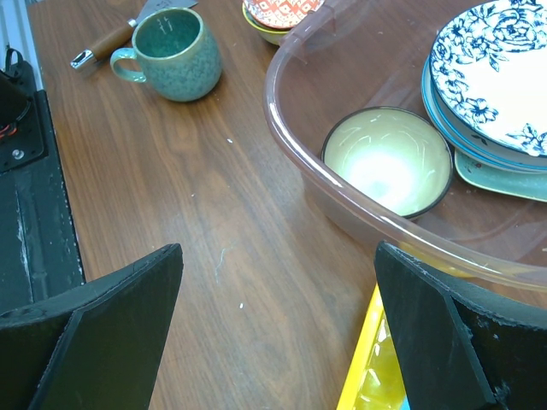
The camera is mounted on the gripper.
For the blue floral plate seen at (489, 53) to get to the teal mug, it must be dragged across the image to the left.
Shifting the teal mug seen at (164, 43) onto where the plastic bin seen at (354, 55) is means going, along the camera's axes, 26.4cm to the right, 0.8cm down and 2.2cm forward.
